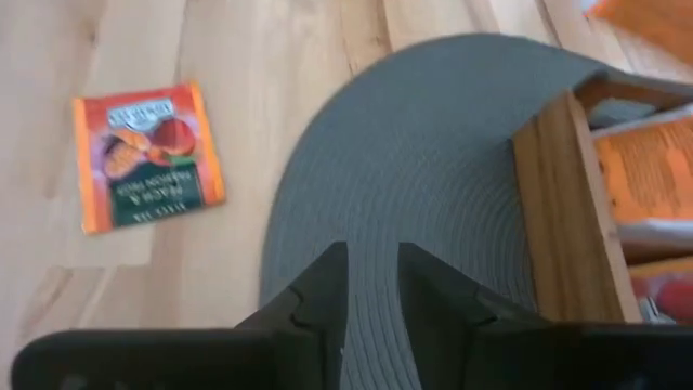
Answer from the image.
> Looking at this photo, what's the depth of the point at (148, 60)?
About 204mm
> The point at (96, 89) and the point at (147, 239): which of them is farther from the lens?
The point at (96, 89)
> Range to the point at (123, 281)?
About 158mm
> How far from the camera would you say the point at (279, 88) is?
About 213mm
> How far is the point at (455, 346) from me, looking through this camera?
About 68mm
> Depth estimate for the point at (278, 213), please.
About 182mm
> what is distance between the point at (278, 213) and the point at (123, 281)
About 76mm
